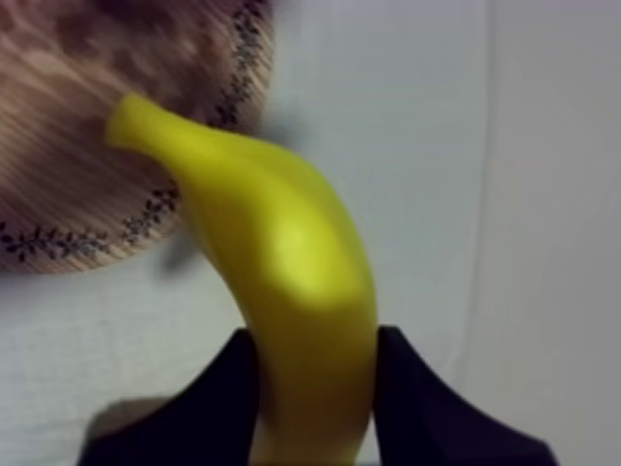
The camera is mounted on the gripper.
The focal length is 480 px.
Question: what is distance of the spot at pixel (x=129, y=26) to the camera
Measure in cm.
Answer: 29.4

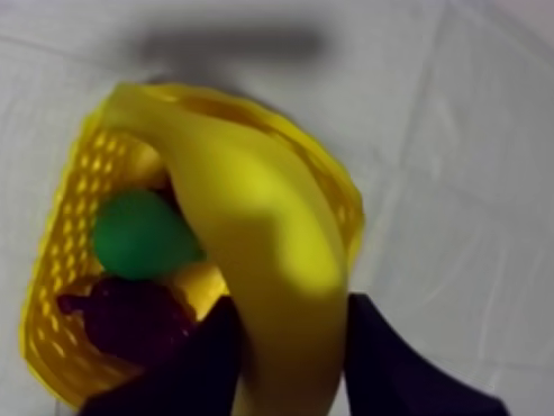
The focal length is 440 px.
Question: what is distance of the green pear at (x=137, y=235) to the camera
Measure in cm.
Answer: 26.9

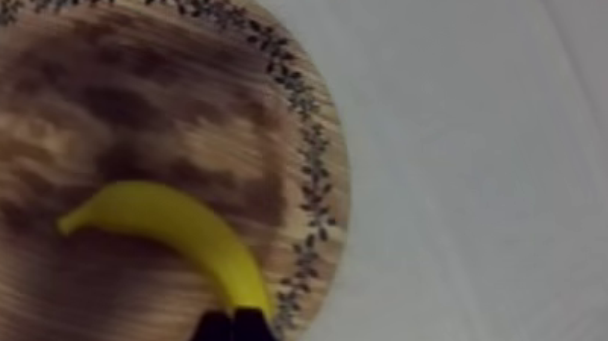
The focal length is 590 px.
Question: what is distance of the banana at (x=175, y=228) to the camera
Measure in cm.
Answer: 33.2

